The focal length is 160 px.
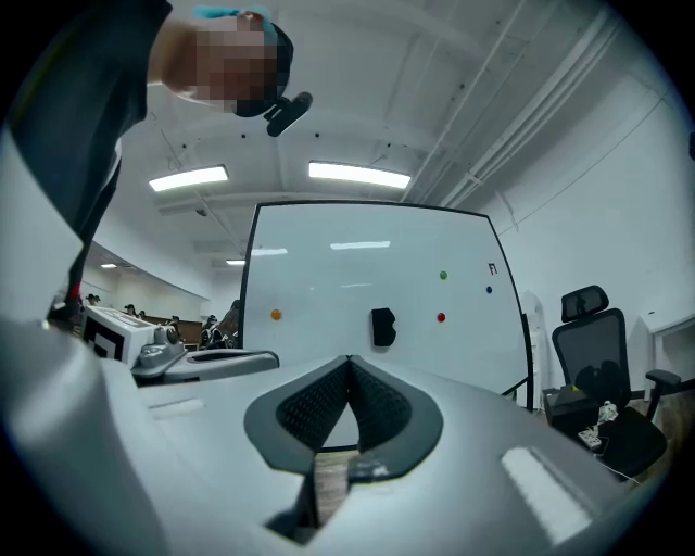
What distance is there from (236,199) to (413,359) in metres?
3.795

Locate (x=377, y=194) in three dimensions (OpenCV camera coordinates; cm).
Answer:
(57.7, -161.3, 309.6)

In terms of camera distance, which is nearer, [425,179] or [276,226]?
[276,226]

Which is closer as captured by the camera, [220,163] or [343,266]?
[343,266]

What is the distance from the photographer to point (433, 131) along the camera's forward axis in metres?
1.861

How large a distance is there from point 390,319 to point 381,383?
0.441 meters

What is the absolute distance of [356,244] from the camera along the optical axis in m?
0.613

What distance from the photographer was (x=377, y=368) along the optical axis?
0.090 meters

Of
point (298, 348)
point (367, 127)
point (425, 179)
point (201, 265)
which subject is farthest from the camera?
point (201, 265)

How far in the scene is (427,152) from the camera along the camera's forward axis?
2.212 meters

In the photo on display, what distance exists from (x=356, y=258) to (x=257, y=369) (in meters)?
0.498

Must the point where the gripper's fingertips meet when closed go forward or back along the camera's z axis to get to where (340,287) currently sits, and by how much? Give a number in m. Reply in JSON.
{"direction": "forward", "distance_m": 0.443}

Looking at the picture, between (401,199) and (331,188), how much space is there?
4.688 ft

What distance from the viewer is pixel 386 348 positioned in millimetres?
491

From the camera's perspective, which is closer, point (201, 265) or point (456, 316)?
point (456, 316)

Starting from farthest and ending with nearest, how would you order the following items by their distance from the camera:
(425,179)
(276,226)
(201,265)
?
1. (201,265)
2. (425,179)
3. (276,226)

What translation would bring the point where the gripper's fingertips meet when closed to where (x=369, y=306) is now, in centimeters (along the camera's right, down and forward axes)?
(7.7, 5.4, 42.9)

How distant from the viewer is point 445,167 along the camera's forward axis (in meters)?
2.183

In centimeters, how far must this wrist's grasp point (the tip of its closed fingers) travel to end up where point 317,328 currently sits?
41.8

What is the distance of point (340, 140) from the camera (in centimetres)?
209.4

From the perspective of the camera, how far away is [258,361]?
0.132 meters

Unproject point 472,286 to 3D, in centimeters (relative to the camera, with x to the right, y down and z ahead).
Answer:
(53.2, 5.0, 60.4)

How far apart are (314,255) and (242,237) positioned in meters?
4.472

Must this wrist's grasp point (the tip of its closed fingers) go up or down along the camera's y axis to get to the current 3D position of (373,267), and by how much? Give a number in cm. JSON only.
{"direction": "up", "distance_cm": 7.8}

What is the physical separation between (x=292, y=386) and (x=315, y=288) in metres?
0.482

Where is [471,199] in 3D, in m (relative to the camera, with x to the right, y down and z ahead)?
(2.138, -1.310, 2.307)

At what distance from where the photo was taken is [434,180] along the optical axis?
245.9cm
